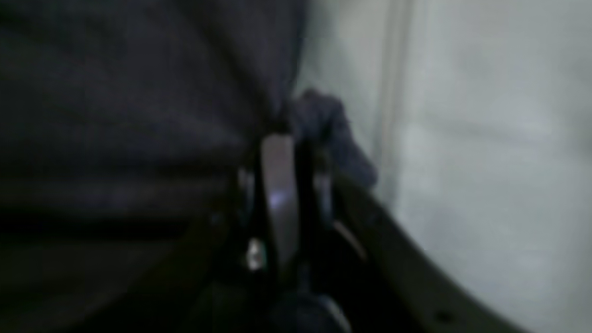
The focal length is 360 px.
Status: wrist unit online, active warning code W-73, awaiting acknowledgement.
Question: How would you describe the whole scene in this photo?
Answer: This is a dim, blurry close-up of dark, fabric-like material with soft folds, filling the left side and bunching up near the middle. A narrow grey strip stands out against the dark area at the lower centre. A pale, greyish surface with a faint line running down it fills the right side.

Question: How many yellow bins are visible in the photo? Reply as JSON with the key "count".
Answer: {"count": 0}

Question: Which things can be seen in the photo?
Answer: Dark, folded fabric-like material, a narrow grey strip and a pale surface with a faint line are in view.

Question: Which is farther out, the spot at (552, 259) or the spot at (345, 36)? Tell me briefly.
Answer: The spot at (345, 36) is farther.

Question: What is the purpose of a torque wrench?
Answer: A torque wrench tightens a bolt or nut to a set amount of torque.

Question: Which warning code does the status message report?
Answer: W-73

